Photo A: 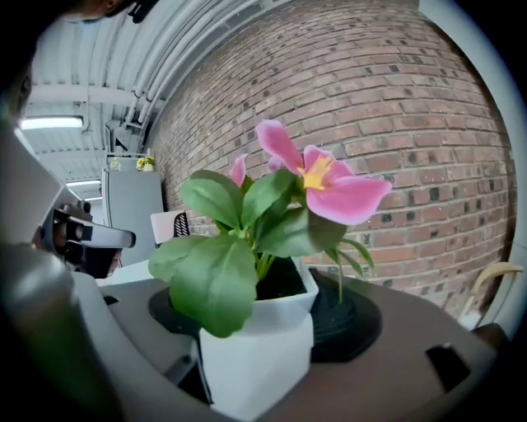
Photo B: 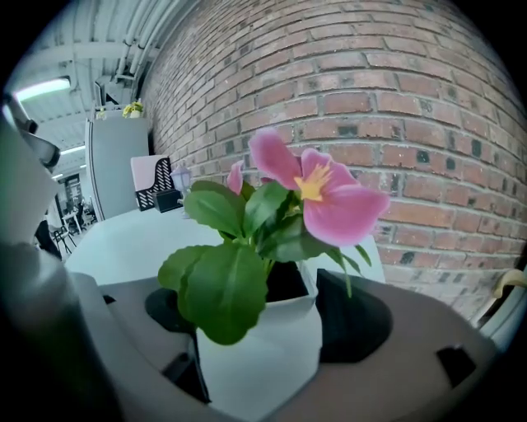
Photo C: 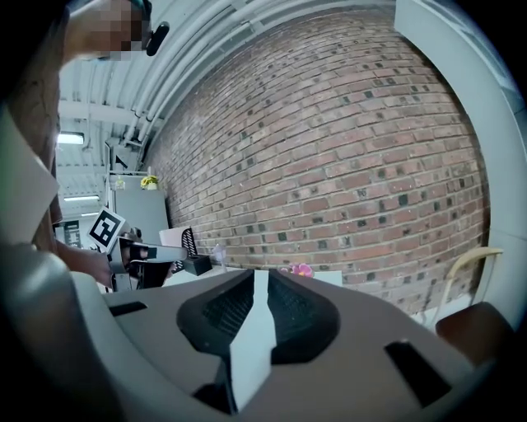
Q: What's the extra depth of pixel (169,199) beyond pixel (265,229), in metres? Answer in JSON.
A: {"answer_m": 0.573}
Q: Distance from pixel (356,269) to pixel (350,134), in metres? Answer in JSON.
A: {"answer_m": 0.568}
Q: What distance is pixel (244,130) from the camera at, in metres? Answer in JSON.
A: {"answer_m": 0.652}
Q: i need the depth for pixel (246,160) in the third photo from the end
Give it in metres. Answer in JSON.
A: {"answer_m": 0.534}
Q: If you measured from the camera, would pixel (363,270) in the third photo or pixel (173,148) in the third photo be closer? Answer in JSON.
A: {"answer": "pixel (363,270) in the third photo"}
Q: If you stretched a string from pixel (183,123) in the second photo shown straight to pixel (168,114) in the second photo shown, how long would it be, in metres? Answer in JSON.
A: {"answer_m": 0.298}
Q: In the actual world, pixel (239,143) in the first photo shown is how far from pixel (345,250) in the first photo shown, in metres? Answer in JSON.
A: {"answer_m": 0.625}
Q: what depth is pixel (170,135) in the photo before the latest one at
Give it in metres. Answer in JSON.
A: {"answer_m": 0.633}
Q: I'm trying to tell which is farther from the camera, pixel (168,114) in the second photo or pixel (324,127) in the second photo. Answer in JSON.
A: {"answer": "pixel (168,114) in the second photo"}
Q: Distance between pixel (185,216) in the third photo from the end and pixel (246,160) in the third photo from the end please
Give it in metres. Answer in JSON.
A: {"answer_m": 0.705}
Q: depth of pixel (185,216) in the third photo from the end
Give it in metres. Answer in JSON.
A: {"answer_m": 0.885}
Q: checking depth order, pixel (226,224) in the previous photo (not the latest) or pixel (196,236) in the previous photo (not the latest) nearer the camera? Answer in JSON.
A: {"answer": "pixel (226,224) in the previous photo (not the latest)"}
